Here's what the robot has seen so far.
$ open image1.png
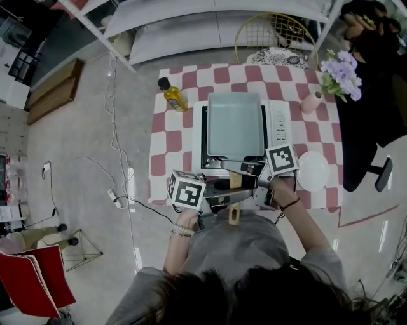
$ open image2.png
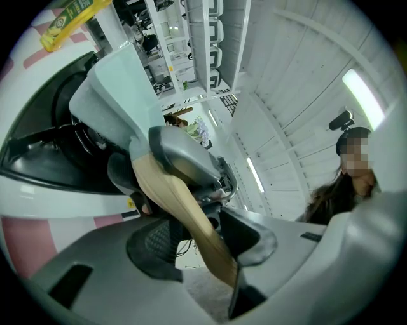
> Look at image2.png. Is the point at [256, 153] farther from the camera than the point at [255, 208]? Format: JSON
{"value": false}
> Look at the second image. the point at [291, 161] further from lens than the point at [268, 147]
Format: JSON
{"value": false}
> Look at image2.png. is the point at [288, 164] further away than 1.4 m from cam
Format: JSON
{"value": true}
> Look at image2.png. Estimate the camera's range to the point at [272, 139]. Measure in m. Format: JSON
{"value_m": 2.07}
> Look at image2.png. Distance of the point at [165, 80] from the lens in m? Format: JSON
{"value_m": 1.38}
